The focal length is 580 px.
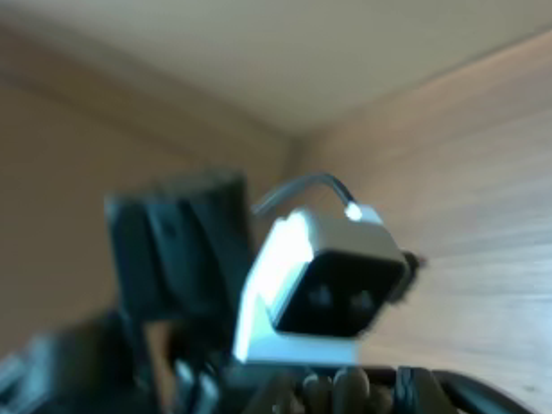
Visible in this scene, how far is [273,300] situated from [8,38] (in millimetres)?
894

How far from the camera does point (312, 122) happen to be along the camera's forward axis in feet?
3.329

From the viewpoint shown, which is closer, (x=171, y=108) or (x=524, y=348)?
(x=524, y=348)

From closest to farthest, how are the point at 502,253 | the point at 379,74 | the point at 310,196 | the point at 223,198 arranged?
the point at 223,198 → the point at 502,253 → the point at 379,74 → the point at 310,196

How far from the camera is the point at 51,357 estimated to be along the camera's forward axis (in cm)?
28.3

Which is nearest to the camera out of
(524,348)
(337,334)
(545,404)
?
(337,334)

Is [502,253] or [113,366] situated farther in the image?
[502,253]

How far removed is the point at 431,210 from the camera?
63.6 centimetres

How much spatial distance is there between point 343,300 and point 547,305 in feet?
0.998

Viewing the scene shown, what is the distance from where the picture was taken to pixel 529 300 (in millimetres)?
463

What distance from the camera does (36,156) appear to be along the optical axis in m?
0.953

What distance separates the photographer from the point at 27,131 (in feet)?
3.125

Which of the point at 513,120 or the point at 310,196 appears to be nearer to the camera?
the point at 513,120

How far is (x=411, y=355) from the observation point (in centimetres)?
57.6

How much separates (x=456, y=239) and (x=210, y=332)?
364 mm

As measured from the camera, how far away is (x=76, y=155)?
0.970 m

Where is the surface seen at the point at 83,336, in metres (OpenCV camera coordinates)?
(-0.090, 0.061, 0.295)

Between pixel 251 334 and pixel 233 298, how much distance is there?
6.2 centimetres

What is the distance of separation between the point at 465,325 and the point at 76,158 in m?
0.687

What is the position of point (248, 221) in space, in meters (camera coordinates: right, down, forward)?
(-0.012, 0.007, 0.286)

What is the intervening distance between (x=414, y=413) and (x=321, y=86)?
2.728 feet

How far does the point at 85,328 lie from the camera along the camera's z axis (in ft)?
0.983

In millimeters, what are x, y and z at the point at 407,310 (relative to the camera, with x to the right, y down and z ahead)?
(141, 110, 608)
